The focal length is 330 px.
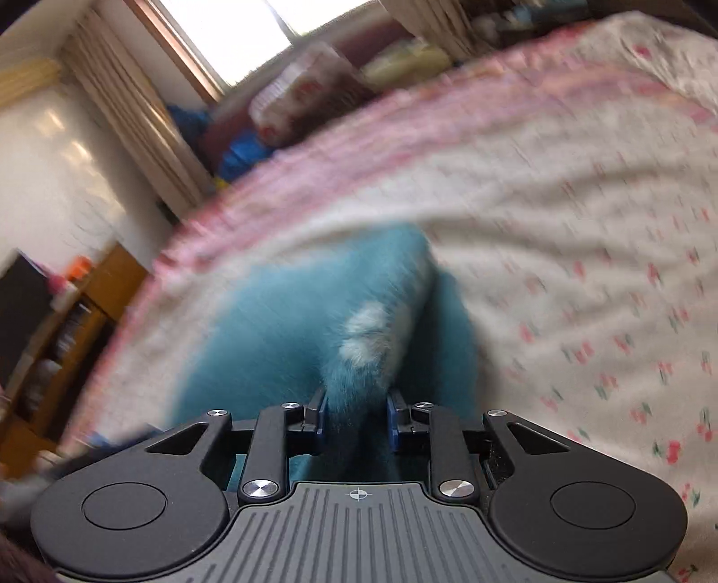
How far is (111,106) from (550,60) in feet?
8.497

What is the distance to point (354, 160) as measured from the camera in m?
0.618

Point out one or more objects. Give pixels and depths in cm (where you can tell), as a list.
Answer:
- floral bed sheet (583,268): 20.8 cm
- fluffy teal garment (292,332)

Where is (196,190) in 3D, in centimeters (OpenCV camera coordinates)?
(-111.8, -81.6, 200.6)

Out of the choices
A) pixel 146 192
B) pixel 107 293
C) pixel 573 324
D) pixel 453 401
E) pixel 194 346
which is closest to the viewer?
pixel 453 401

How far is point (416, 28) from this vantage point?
1.326 m

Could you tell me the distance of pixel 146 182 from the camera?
2.053 m

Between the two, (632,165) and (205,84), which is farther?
(205,84)

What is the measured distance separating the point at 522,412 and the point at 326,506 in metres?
0.156

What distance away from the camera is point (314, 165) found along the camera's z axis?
0.742 metres

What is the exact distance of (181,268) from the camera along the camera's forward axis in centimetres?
80.8

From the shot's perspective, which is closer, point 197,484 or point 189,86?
point 197,484

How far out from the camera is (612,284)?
0.607 feet

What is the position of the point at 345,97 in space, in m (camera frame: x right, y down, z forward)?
(-0.066, -0.995, 1.353)

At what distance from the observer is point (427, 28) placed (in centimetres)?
130.6

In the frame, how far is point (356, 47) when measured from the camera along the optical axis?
57.46 inches

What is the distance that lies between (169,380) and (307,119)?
137.2 centimetres

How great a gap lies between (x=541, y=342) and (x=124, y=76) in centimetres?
271.3
